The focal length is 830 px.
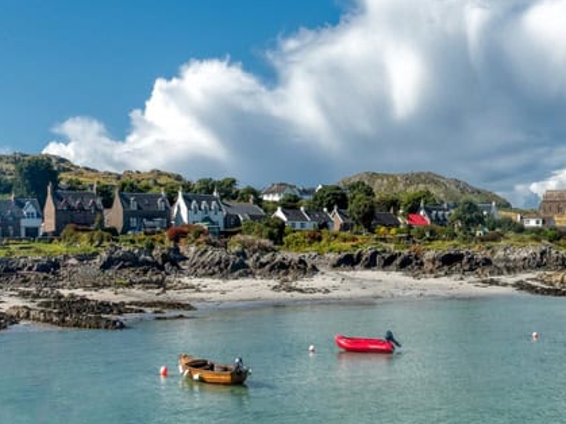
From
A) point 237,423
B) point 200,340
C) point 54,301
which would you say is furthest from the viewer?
point 54,301

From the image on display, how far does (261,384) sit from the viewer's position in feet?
121

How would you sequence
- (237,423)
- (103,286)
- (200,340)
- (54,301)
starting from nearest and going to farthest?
(237,423)
(200,340)
(54,301)
(103,286)

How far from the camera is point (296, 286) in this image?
79.0 meters

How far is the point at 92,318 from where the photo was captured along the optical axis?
5519cm

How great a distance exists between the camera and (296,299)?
7277cm

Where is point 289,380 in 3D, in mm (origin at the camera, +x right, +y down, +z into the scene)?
(347, 7754, 37877)

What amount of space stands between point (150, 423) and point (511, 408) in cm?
1380

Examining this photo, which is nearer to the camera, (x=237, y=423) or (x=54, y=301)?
(x=237, y=423)

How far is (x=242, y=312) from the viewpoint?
63.7 metres

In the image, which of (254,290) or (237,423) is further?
(254,290)

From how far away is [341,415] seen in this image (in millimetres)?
30698

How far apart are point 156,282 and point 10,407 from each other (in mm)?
45827

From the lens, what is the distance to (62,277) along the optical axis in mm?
79945

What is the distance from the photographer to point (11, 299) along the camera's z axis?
6561 centimetres

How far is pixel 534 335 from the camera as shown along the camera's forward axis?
164 feet

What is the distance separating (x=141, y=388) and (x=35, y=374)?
5837 millimetres

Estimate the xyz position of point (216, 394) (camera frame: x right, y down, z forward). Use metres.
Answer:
(-2.73, 7.70, 34.83)

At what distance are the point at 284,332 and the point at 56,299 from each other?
20831 millimetres

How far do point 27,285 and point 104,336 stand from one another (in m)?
27.1

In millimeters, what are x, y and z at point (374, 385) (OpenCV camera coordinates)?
(4132, 7791, 36515)

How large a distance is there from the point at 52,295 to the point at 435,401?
42340 millimetres
